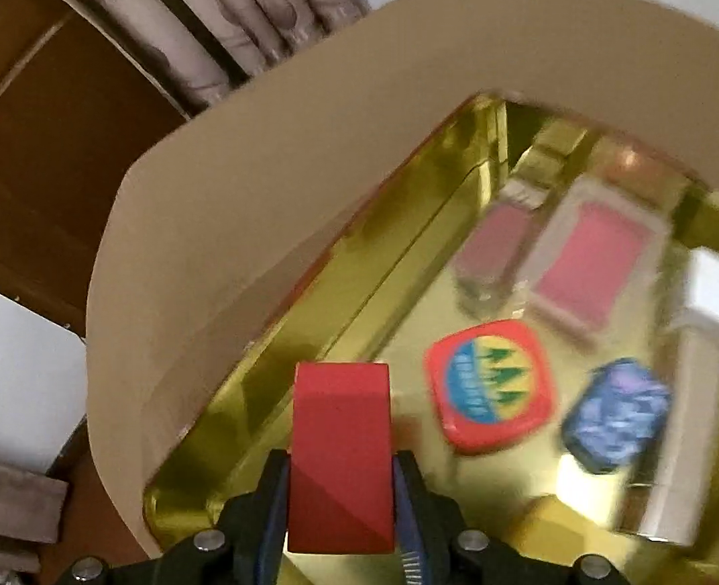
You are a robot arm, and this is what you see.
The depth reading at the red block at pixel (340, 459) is 4.3 inches.
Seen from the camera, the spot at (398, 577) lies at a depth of 5.8 inches.
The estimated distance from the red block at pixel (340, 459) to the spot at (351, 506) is 0.6 inches.
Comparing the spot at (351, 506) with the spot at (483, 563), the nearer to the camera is the spot at (483, 563).
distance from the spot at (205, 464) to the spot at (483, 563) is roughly 6.3 inches
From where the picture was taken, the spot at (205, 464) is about 7.2 inches away.
